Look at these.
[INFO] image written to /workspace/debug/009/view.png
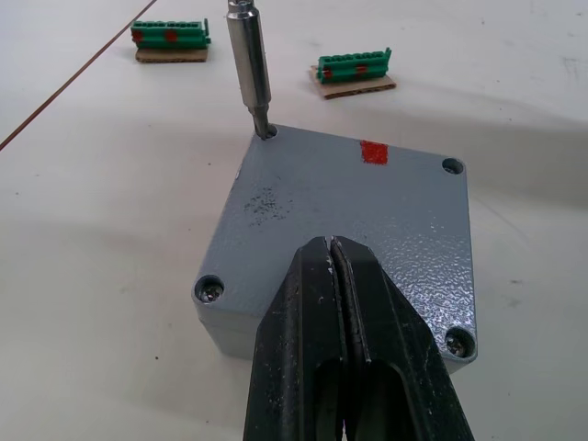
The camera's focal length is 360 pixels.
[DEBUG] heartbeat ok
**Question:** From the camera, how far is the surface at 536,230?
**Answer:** about 18.7 centimeters

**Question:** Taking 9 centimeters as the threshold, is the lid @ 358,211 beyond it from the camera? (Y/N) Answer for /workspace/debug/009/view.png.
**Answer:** Y

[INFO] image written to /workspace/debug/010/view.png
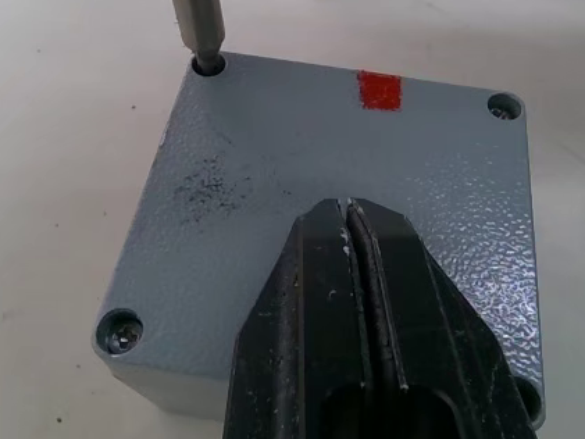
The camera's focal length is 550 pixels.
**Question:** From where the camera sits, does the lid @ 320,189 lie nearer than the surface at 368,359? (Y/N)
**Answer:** N

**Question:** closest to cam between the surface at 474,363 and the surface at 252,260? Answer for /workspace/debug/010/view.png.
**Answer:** the surface at 474,363

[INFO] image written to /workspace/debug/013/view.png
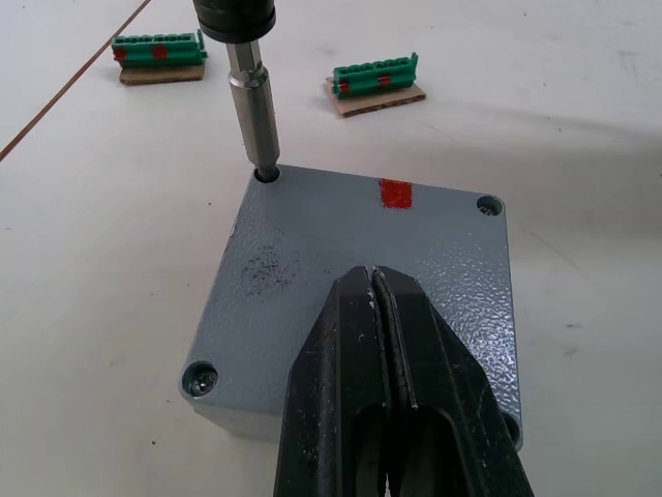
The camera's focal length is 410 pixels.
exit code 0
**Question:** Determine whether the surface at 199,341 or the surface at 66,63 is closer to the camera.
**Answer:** the surface at 199,341

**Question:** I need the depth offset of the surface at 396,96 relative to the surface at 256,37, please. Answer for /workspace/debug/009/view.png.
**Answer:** about 13.7 centimeters

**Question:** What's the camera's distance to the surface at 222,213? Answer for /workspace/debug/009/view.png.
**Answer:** about 11.2 centimeters

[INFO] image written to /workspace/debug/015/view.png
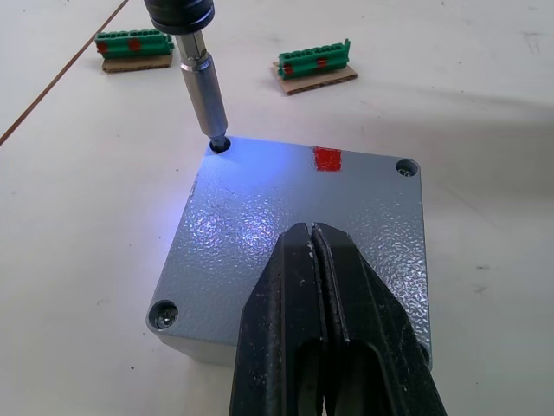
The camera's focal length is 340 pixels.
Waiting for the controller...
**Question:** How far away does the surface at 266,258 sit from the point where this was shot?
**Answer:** about 10.3 centimeters

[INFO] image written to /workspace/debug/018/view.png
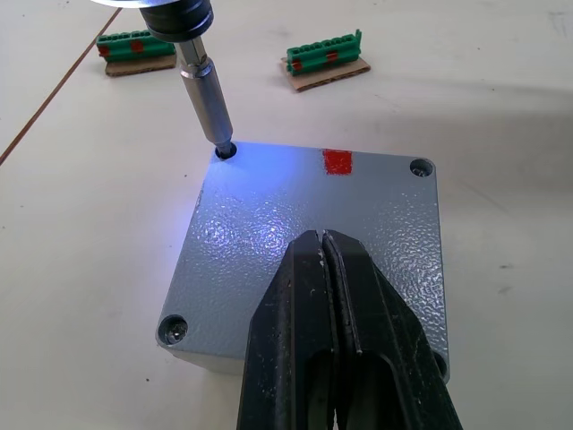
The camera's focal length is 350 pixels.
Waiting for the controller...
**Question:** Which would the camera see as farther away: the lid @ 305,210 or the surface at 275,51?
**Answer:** the surface at 275,51

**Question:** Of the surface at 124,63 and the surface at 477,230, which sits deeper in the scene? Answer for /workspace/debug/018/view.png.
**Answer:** the surface at 124,63

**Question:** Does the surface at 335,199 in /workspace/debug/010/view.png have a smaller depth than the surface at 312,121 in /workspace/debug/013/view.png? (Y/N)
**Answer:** Y

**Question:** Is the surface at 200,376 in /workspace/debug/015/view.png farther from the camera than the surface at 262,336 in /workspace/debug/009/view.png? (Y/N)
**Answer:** Y

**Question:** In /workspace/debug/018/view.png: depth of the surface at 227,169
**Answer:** about 12.5 centimeters

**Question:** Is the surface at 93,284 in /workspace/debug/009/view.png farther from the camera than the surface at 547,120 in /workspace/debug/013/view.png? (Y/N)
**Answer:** N

